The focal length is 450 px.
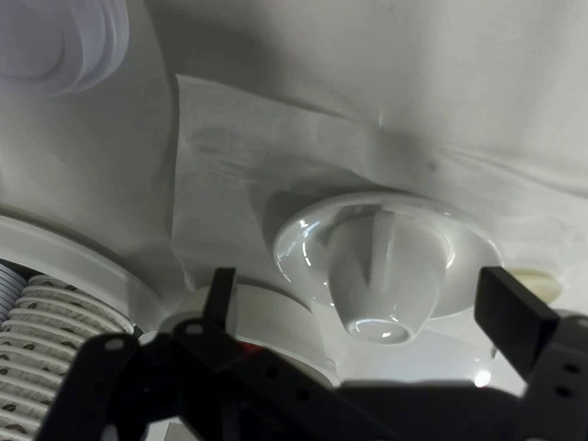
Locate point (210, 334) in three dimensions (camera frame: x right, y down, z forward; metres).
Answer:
(-0.021, 0.028, 0.111)

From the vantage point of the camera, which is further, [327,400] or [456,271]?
[456,271]

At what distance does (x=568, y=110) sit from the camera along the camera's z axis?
0.167 m

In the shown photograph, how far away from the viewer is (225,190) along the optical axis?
0.777ft

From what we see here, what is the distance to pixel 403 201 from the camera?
20.3 cm

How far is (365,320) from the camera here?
213mm

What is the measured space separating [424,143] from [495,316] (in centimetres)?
7.7

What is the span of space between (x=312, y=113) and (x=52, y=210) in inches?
7.74

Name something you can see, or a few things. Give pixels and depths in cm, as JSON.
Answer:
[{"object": "white ceramic mug", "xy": [391, 288], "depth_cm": 21.1}, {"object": "round white saucer", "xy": [470, 264], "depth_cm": 23.6}]

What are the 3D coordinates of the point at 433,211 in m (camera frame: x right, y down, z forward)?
(0.062, -0.004, 0.204)

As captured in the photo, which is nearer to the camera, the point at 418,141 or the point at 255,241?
the point at 418,141

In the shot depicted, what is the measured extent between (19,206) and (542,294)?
12.72 inches

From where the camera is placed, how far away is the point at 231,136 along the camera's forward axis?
0.205 m

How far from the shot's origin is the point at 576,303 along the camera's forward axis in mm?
260

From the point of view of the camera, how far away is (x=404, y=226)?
0.722ft

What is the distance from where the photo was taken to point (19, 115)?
21.9cm

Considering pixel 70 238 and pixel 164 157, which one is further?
pixel 70 238

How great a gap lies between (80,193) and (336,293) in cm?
16.2
